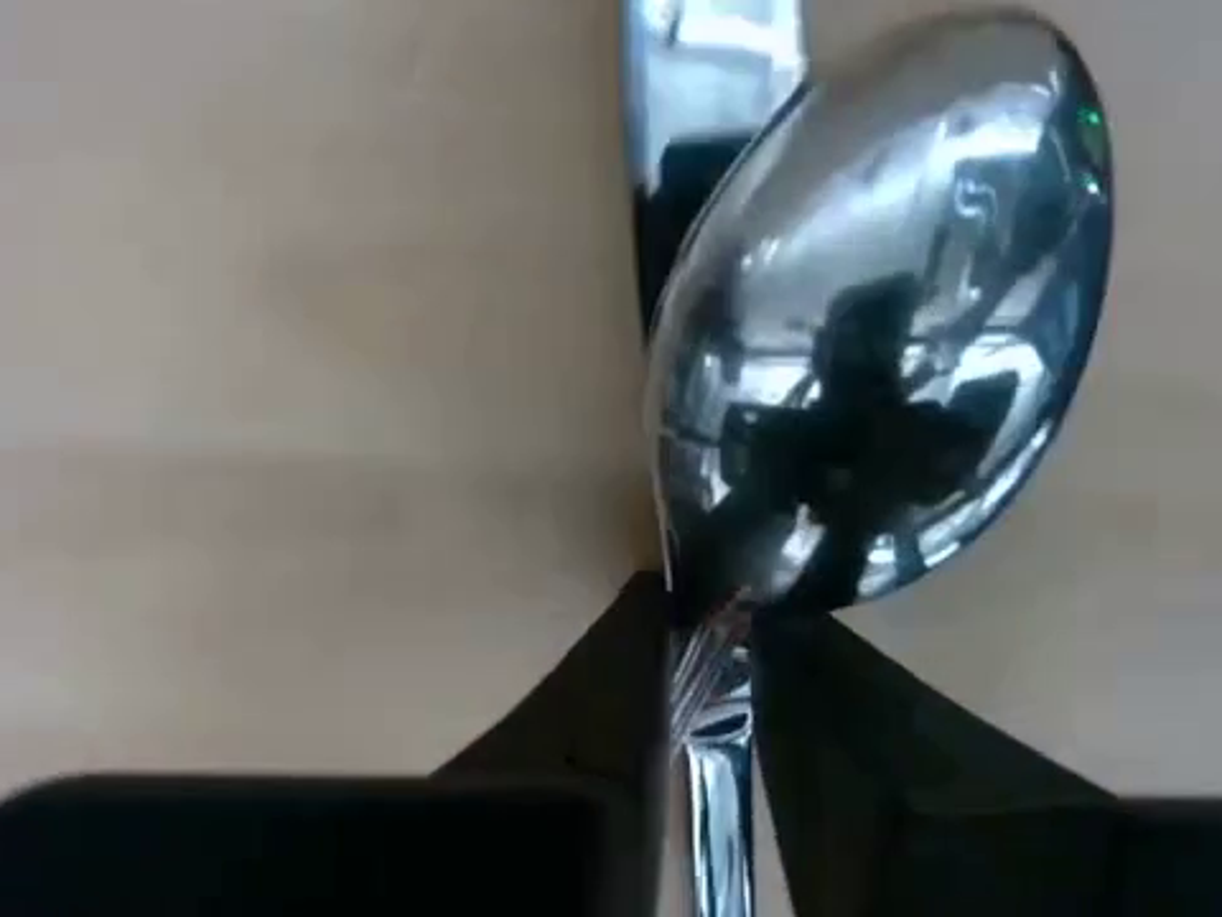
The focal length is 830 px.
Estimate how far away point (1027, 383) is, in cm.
7.8
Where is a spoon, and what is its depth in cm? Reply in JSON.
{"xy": [879, 306], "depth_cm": 7.4}
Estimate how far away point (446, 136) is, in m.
0.074
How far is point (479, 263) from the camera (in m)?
0.080
